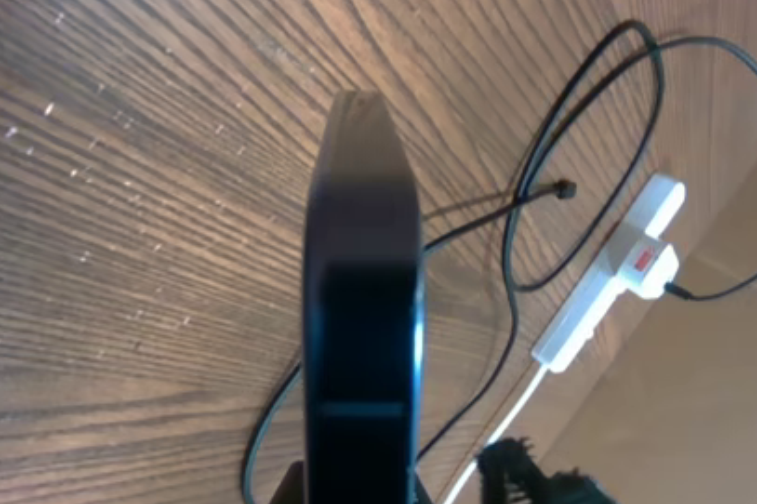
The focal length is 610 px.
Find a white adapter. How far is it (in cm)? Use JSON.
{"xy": [635, 263], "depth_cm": 53.4}
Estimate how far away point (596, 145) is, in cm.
42.2
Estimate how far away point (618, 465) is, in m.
0.88
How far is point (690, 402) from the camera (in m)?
0.85
